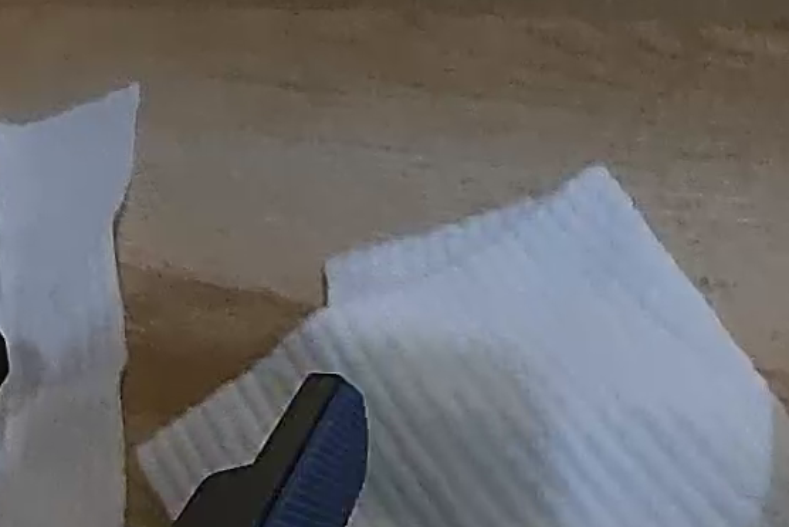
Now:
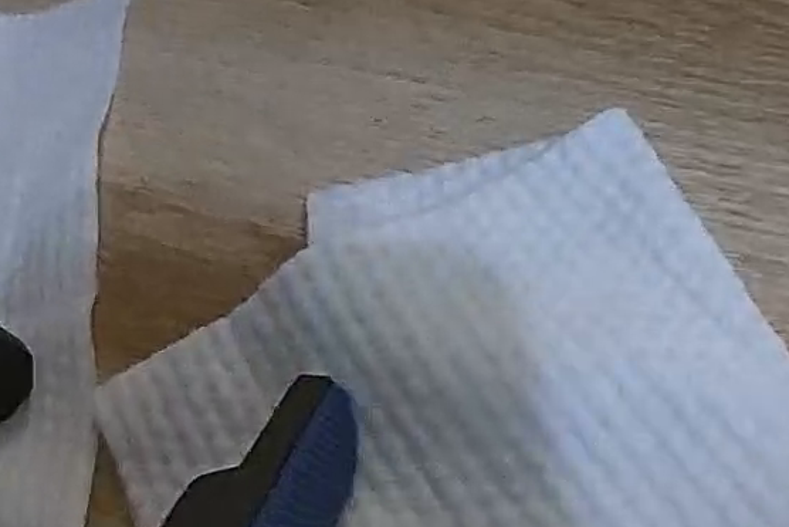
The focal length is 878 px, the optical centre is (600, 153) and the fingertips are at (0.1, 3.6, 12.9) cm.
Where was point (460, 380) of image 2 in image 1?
[463, 413]
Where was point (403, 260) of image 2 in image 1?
[411, 313]
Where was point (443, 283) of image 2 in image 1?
[446, 330]
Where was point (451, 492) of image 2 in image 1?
[458, 513]
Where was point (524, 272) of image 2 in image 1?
[518, 316]
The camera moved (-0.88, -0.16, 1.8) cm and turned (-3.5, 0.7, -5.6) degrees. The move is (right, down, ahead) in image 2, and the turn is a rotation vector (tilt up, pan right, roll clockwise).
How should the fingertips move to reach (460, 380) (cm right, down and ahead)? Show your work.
Same point in image 1: (463, 413)
Lens distortion: too large to triangulate
Depth by eye ≈ 12.4 cm
Right of the camera = (x - centre x) · depth / focal length = (460 - 600) · 12.4 / 878 = -2.0 cm
Down from the camera = (y - centre y) · depth / focal length = (380 - 153) · 12.4 / 878 = 3.2 cm
From the fingertips = (right, down, depth) - fingertips = (-2.0, 3.2, 12.4) - (0.1, 3.6, 12.9) = (-2.1, -0.4, -0.5) cm
Between the fingers? maybe
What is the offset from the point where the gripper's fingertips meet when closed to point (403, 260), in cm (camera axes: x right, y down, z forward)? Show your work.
Same point in image 1: (411, 313)
Lens distortion: too large to triangulate
Depth by eye ≈ 13.7 cm
Right of the camera = (x - centre x) · depth / focal length = (403 - 600) · 13.7 / 878 = -3.1 cm
Down from the camera = (y - centre y) · depth / focal length = (260 - 153) · 13.7 / 878 = 1.7 cm
From the fingertips = (right, down, depth) - fingertips = (-3.1, 1.7, 13.7) - (0.1, 3.6, 12.9) = (-3.2, -1.9, 0.8) cm
Between the fingers? maybe
